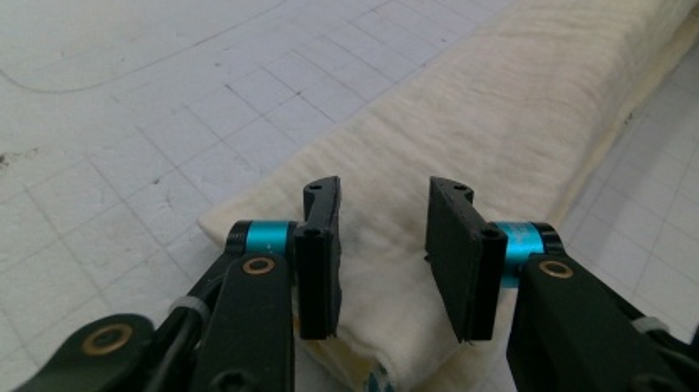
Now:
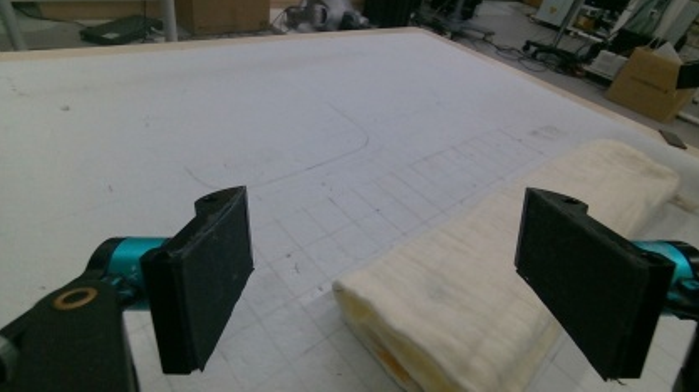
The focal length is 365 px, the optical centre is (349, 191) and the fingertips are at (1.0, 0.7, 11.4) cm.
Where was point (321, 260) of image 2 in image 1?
[207, 181]
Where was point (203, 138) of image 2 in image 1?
[28, 15]
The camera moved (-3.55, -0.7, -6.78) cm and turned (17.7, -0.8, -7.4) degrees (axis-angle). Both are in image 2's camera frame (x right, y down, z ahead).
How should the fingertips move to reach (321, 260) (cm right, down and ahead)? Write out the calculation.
Match in image 1: (207, 181)
Lens distortion: small
Without the rotation = (207, 181) rotated by (-17.7, 0.8, 7.4) degrees = (203, 277)
Disparity in x = 203 - 321 = -118 px
Pixels from centre = 203 - 349 = -146 px
Depth = (focal length * move right - pixels from centre * move ahead) / disparity = (365 * (-3.55) - (-146) * (-6.78)) / (-118) = (-1295.75 - 989.88) / (-118) = -2285.63 / (-118) = 19.4 cm
Right of the camera = (x - centre x) * depth / focal length = (321 - 349) * 19.4 / 365 = -1.5 cm
Down from the camera = (y - centre y) * depth / focal length = (260 - 191) * 19.4 / 365 = 3.7 cm
From the fingertips = (right, down, depth) - fingertips = (-1.5, 3.7, 19.4) - (1.0, 0.7, 11.4) = (-2.5, 3.0, 8.0) cm
Between the fingers? no
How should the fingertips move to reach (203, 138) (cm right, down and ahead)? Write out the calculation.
Match in image 1: (28, 15)
Lens distortion: small
Without the rotation = (28, 15) rotated by (-17.7, 0.8, 7.4) degrees = (85, 107)
Disparity in x = 85 - 203 = -118 px
Pixels from centre = 85 - 349 = -264 px
Depth = (focal length * move right - pixels from centre * move ahead) / disparity = (365 * (-3.55) - (-264) * (-6.78)) / (-118) = (-1295.75 - 1789.92) / (-118) = -3085.67 / (-118) = 26.1 cm
Right of the camera = (x - centre x) * depth / focal length = (203 - 349) * 26.1 / 365 = -10.4 cm
Down from the camera = (y - centre y) * depth / focal length = (138 - 191) * 26.1 / 365 = -3.8 cm
From the fingertips = (right, down, depth) - fingertips = (-10.4, -3.8, 26.1) - (1.0, 0.7, 11.4) = (-11.4, -4.5, 14.7) cm
Between the fingers? no
